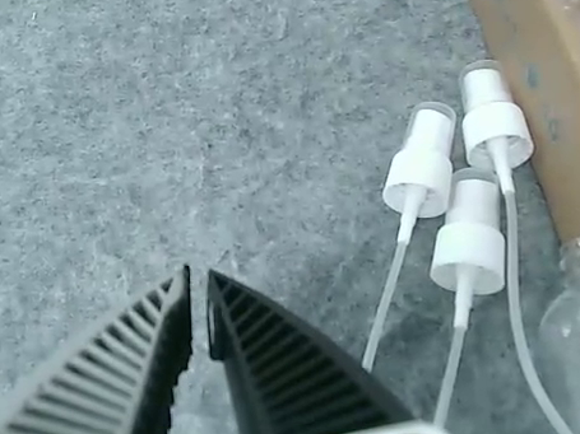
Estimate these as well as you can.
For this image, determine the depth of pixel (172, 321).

Somewhere near 111 millimetres.

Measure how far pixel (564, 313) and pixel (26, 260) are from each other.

It's about 179 millimetres.

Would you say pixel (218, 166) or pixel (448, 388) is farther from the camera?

Pixel (218, 166) is more distant.

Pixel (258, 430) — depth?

Around 87 millimetres.

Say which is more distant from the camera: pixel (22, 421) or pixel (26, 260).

Farther: pixel (26, 260)

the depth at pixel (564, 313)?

Depth: 181 millimetres.

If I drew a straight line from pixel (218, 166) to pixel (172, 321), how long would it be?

Looks like 107 millimetres.

